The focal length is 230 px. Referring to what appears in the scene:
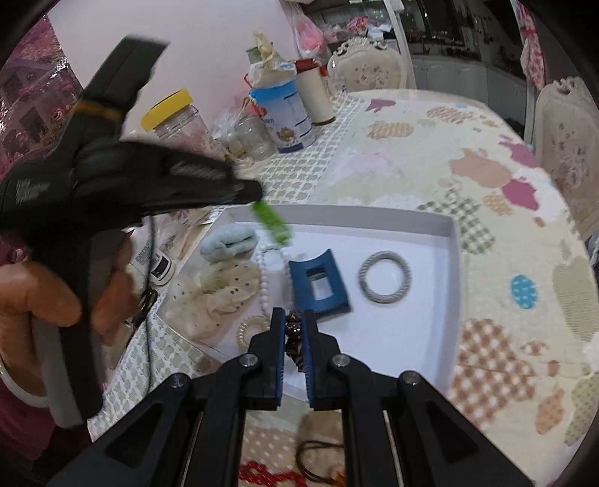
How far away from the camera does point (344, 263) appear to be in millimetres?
256

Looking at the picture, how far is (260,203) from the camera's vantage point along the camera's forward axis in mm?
191

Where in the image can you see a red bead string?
(262, 474)

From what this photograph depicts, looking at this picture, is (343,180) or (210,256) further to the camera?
(343,180)

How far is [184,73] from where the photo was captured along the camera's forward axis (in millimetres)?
448

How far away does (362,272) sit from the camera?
234mm

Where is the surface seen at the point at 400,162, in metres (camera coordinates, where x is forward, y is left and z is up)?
(0.339, -0.192, 0.163)

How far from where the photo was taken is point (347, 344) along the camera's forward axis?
198mm

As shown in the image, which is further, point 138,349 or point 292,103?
point 292,103

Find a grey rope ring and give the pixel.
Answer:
[385,276]

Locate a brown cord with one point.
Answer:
[318, 460]

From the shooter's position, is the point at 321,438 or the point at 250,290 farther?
the point at 250,290

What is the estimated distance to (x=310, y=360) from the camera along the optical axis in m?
0.081

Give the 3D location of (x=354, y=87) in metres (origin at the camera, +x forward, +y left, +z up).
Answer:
(1.037, -0.384, 0.994)

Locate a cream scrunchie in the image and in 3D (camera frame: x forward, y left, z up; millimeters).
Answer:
(217, 296), at (249, 81, -45)

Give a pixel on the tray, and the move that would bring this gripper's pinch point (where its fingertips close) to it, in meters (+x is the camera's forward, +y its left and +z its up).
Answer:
(451, 229), offset (0.079, -0.180, 0.067)

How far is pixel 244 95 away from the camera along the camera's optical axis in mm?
659

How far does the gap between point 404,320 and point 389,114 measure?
1.791 feet

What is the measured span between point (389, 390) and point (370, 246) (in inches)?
8.30

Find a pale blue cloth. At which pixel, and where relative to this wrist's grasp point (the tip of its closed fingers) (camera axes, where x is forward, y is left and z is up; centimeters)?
(228, 242), offset (14.9, 7.6, 5.3)

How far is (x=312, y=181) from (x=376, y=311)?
0.860 feet

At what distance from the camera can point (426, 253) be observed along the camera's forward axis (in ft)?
0.730

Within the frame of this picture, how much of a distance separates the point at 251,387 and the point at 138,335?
341mm
